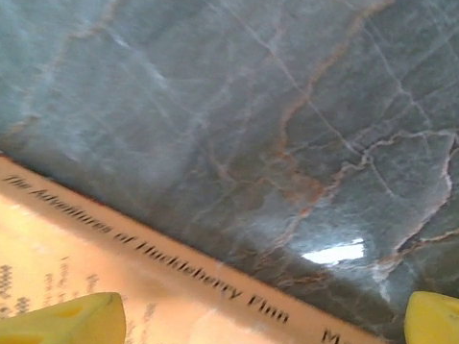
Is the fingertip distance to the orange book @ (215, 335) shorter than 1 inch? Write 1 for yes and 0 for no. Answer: 1
